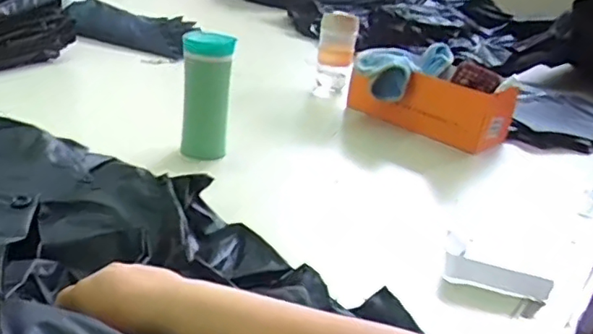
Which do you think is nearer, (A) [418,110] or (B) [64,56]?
(A) [418,110]

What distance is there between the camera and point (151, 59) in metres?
1.360

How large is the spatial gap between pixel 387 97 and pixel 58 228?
73.8 centimetres

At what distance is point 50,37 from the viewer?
49.18 inches

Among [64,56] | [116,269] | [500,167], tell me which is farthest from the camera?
[64,56]

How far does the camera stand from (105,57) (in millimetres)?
1339

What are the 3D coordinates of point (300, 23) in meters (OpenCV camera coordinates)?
(0.014, -0.521, 2.074)

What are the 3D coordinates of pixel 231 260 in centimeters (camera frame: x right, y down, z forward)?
(-7.0, 10.0, 61.3)

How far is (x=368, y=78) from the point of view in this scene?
1137 mm

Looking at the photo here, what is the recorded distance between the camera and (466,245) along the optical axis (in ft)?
2.525

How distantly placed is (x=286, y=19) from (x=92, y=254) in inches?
65.82

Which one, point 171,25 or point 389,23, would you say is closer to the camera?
point 171,25

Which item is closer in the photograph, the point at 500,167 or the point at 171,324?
the point at 171,324

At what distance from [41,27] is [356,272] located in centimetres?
84.1

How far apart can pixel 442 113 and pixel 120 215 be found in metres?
0.733

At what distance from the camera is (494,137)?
123.3 centimetres

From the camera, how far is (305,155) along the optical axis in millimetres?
900

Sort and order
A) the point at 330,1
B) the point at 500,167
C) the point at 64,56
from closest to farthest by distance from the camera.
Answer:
the point at 500,167
the point at 64,56
the point at 330,1

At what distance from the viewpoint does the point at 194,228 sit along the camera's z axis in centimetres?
68.5

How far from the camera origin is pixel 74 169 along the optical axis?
0.695 metres

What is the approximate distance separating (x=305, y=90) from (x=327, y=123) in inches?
9.75

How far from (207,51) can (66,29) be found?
1.997 feet

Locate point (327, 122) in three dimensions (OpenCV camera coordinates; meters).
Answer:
(0.061, -0.088, 1.127)
